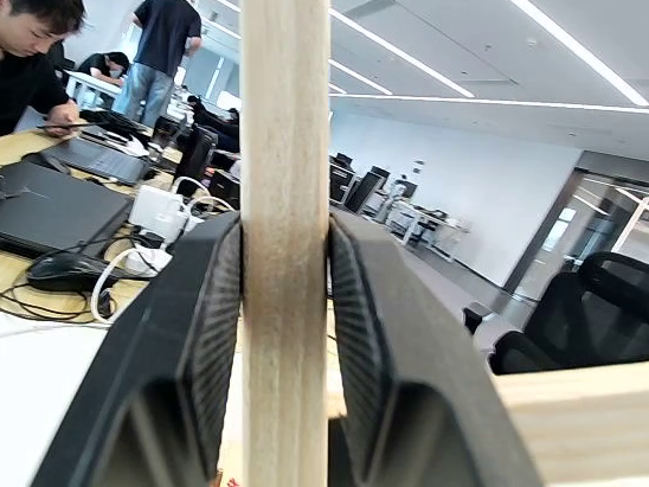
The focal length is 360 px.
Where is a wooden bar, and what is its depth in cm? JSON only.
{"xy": [283, 21], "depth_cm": 8.3}
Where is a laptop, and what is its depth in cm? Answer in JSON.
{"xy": [120, 172], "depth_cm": 107.5}
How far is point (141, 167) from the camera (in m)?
1.242
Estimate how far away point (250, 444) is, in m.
0.096
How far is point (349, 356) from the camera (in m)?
0.065
